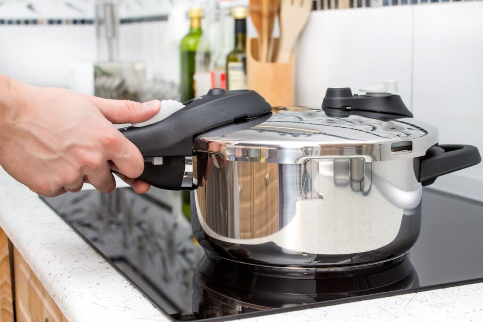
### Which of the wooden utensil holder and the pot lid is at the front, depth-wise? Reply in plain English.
Looks like the pot lid.

